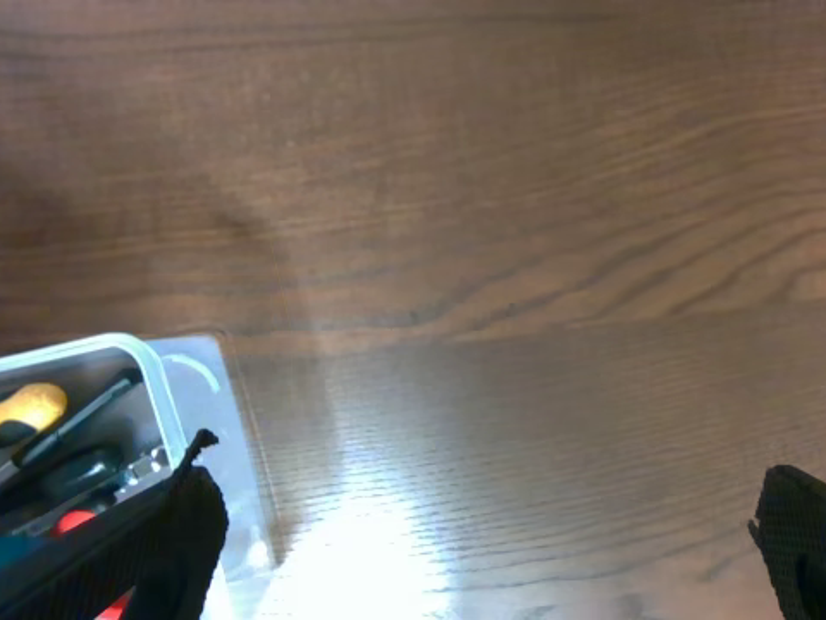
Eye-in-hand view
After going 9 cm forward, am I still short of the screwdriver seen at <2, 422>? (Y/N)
Y

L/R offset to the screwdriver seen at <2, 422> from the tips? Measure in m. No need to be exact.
0.28 m left

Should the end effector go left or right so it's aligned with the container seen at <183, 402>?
left

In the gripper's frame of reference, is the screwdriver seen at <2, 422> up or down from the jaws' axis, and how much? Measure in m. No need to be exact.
0.12 m down

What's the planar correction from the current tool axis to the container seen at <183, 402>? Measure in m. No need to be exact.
0.19 m left / 0.13 m down

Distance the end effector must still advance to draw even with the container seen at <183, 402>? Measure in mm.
approximately 220 mm

